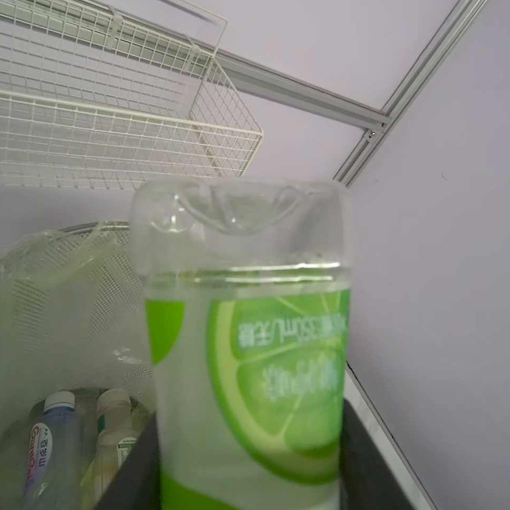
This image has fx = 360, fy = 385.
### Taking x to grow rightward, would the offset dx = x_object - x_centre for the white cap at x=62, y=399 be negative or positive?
negative

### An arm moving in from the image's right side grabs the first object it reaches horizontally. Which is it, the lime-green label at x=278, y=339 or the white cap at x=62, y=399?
the lime-green label

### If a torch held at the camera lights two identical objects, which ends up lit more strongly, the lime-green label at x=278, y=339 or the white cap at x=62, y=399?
the lime-green label

